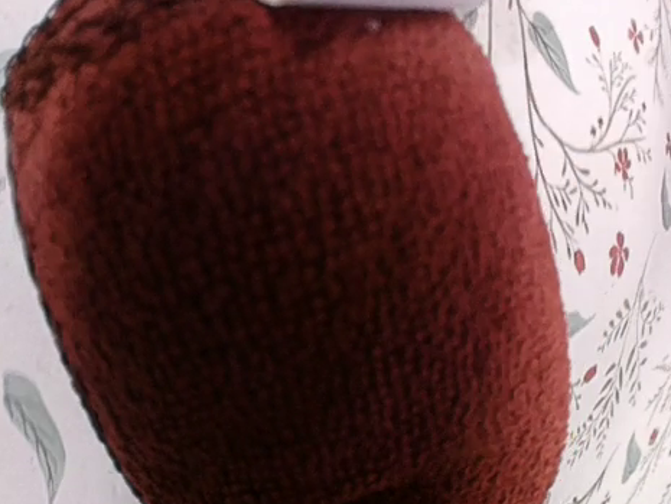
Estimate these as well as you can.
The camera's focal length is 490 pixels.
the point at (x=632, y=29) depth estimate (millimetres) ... 165
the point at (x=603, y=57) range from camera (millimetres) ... 155
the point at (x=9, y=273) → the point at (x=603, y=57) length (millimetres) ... 194
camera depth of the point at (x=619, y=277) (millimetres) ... 174
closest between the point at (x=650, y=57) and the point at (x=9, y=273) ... point at (x=9, y=273)
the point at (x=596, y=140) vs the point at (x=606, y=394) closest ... point at (x=596, y=140)
